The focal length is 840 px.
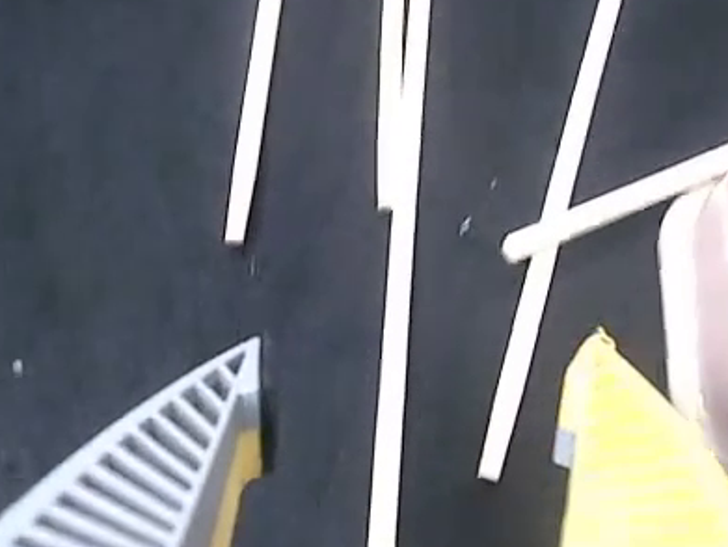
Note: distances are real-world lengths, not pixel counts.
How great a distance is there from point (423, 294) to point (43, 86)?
0.371ft

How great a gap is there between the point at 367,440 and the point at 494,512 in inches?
1.25

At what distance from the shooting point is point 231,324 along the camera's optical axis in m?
0.20

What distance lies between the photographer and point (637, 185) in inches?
8.67

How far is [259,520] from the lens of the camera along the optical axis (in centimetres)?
18.9

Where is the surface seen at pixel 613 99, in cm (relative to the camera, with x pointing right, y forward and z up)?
(6.6, 22.9, 4.7)

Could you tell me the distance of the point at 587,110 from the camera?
0.23 meters

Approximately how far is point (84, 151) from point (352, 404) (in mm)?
93

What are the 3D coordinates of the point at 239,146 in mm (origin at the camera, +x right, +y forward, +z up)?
(-32, 215, 33)

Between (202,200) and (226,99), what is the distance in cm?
2.9

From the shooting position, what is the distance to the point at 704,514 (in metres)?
0.10

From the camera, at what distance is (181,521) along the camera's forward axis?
9.4 centimetres

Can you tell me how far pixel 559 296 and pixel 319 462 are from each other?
7.1 cm

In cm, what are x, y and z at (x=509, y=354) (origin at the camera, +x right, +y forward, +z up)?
(3.4, 20.5, -1.9)

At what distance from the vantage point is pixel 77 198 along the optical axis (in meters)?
0.21

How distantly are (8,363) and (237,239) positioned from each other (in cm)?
6.1

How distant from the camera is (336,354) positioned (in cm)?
20.1

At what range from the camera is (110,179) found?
0.688 ft
